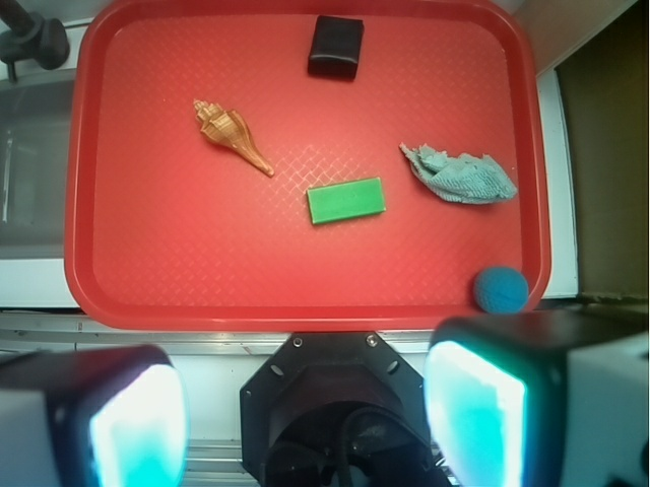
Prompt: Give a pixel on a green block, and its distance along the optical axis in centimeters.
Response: [347, 200], 27.8 cm

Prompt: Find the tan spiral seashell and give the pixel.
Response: [231, 135]

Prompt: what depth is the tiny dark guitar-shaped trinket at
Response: I don't see the tiny dark guitar-shaped trinket anywhere in the frame.

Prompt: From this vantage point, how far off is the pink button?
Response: I can't spot any pink button.

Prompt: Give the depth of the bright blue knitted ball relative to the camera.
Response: 25.4 cm

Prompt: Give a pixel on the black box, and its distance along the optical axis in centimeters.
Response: [335, 46], 28.3 cm

